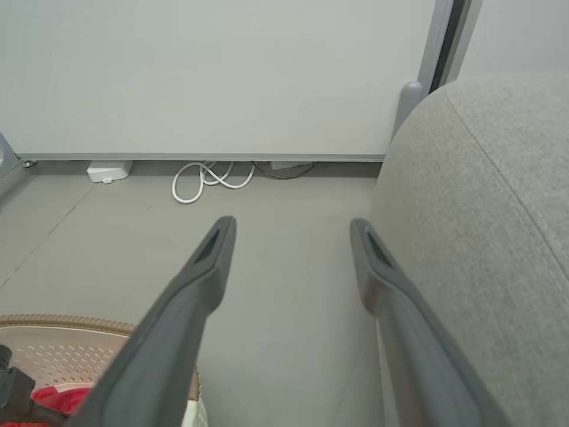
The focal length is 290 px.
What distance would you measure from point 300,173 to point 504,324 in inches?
24.80

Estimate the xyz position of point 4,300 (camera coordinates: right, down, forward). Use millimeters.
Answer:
(-500, 156, 511)

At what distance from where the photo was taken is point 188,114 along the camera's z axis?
2.036ft

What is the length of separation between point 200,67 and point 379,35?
1.091ft

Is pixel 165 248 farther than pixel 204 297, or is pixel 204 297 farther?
pixel 165 248

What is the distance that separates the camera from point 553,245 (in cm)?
12.8

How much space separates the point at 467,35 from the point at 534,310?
540 millimetres

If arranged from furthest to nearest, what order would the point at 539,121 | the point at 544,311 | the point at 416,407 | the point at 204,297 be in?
the point at 539,121
the point at 544,311
the point at 204,297
the point at 416,407

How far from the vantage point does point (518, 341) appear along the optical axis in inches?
4.74

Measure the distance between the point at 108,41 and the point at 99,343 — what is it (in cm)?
51.9

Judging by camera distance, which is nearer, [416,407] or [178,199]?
[416,407]

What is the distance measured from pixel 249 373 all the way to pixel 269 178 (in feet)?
1.49

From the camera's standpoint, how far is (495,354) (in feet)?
0.42

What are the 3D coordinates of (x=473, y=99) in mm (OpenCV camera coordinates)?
(166, -101, 244)

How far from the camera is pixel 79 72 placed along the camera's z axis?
1.884 feet

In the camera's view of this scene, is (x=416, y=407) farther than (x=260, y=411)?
No

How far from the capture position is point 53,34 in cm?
52.7

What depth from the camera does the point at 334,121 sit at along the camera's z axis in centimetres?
60.6

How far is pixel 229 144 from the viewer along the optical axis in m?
0.67

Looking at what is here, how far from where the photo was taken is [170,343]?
0.07 m

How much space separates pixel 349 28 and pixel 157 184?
1.821 feet

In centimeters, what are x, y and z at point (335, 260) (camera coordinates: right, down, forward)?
(9.7, 8.9, 54.6)

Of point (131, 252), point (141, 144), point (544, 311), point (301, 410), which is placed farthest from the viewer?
point (141, 144)
